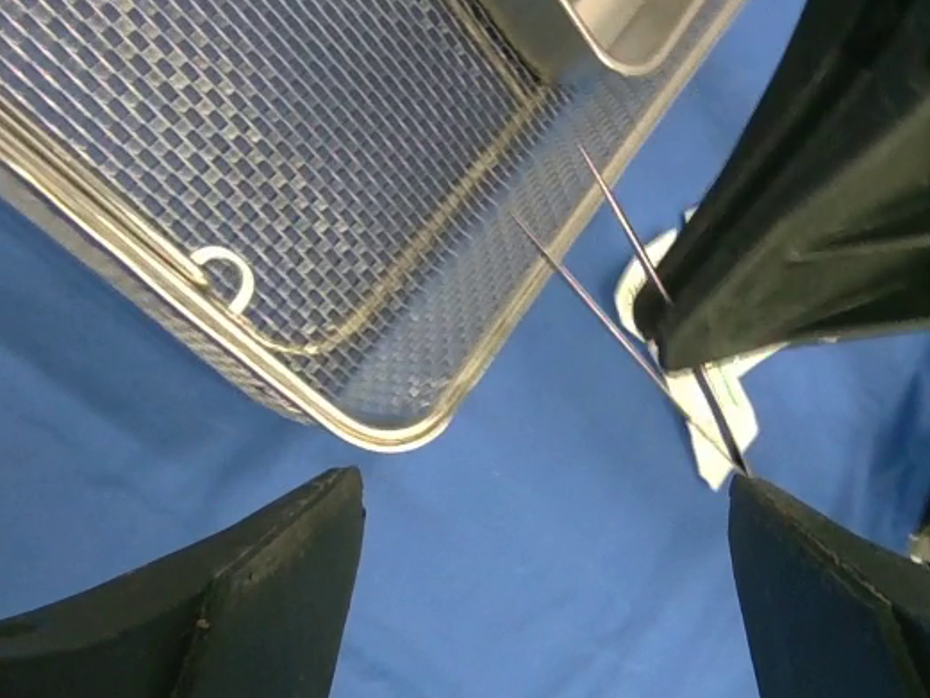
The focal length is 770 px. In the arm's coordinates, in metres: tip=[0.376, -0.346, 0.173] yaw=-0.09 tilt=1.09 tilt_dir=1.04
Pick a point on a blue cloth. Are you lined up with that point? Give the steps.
Blue cloth: at (33, 448)
Where the gripper would land, going straight down: (278, 464)
Offset right in the image ≈ -0.071 m
Offset up in the image ≈ 0.006 m
Image right, in the arm's axes = (cos(yaw), sin(yaw)) = (cos(-0.09), sin(-0.09)) = (0.996, -0.090)
Image up, in the arm's axes = (-sin(yaw), cos(yaw)) = (0.090, 0.996)
Move = offset right × image right + offset up × image up = -0.071 × (0.996, -0.090) + 0.006 × (0.090, 0.996) = (-0.070, 0.012) m
Target = tip + move = (0.376, -0.346) + (-0.070, 0.012) = (0.306, -0.334) m
Distance to move = √((-0.070)² + 0.012²) = 0.071 m
Lined up (within 0.02 m)? 0.071 ≥ 0.02, so no
